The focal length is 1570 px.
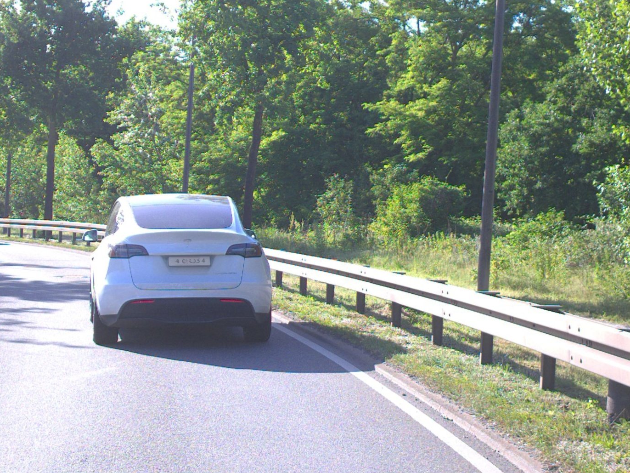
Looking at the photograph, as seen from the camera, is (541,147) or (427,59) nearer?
(541,147)

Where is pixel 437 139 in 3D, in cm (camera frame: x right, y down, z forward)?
(434, -344, 5602)

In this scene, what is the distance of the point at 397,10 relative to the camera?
198 feet

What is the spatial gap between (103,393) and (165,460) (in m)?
3.34

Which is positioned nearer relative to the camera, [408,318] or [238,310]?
[238,310]

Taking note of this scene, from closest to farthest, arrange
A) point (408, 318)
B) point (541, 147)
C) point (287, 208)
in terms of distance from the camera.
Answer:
point (408, 318) → point (541, 147) → point (287, 208)

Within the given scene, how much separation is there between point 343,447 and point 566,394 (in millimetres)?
2706

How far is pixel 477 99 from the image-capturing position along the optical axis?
190 ft

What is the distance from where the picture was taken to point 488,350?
15.3 metres

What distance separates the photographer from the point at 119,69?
5486 cm

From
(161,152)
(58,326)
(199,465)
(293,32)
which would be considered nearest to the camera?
(199,465)

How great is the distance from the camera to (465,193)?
163 ft

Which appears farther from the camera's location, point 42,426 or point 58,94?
point 58,94

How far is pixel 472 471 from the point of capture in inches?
350

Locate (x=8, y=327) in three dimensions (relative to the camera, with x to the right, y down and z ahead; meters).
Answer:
(-3.72, 1.10, 18.98)

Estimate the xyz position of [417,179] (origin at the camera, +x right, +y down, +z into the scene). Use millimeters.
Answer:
(3622, -1989, 55778)

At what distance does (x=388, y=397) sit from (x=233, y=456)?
3.06m

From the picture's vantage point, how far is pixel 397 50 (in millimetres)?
58490

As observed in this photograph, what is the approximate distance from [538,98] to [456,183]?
6.99m

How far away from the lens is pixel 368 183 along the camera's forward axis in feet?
192

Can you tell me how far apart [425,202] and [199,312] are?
108 feet

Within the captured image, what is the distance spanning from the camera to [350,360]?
15.0 metres

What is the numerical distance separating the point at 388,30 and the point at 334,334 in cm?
4832
